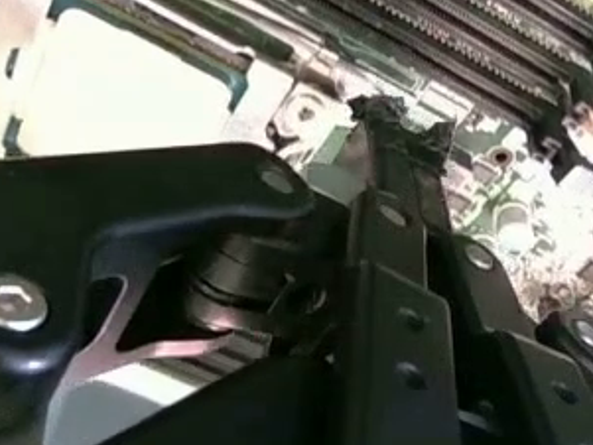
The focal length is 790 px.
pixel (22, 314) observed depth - 7.3 cm.
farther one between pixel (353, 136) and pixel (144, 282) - Pixel (353, 136).
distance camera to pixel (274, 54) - 16.3 cm.
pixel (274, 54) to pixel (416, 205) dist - 5.2 cm.
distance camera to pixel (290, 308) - 11.1 cm.
